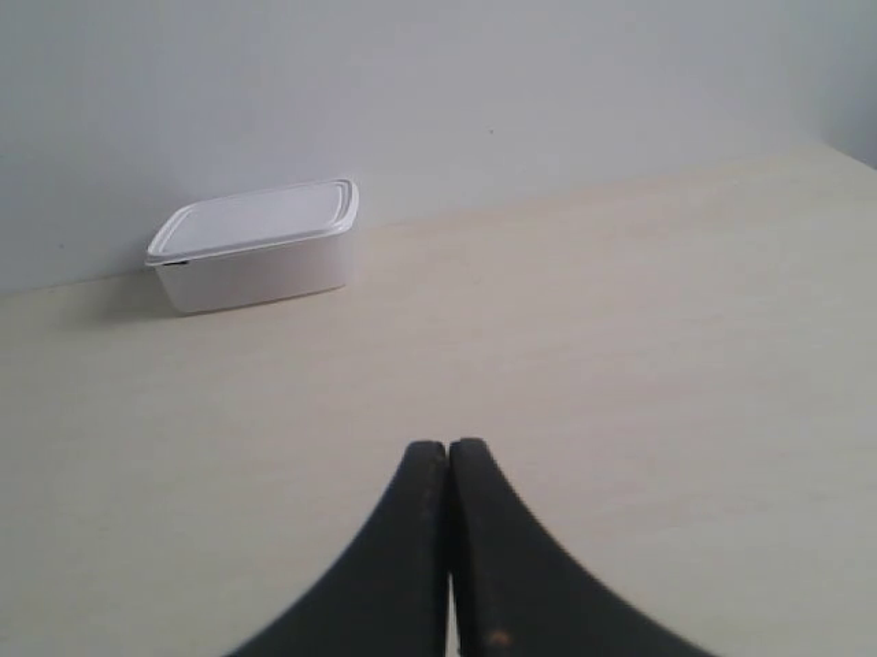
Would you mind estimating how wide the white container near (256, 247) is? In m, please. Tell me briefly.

The white container near (256, 247) has a width of 0.176 metres.

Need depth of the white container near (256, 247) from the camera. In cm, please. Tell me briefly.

The camera sees the white container near (256, 247) at a depth of 57.8 centimetres.

